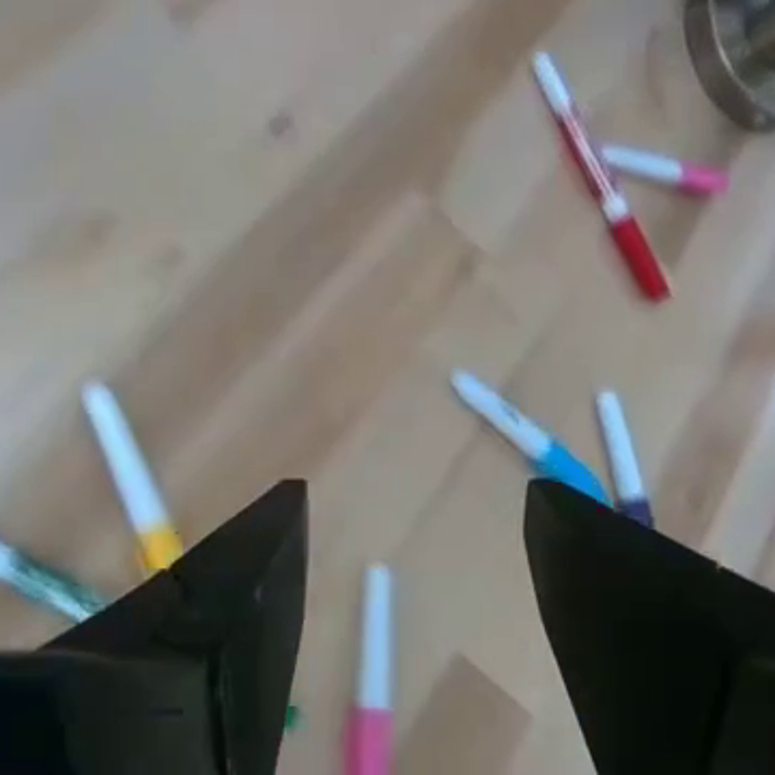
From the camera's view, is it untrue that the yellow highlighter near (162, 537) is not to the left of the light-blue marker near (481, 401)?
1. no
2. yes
2.
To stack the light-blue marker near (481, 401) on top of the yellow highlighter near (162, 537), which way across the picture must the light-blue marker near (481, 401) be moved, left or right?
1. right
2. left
2.
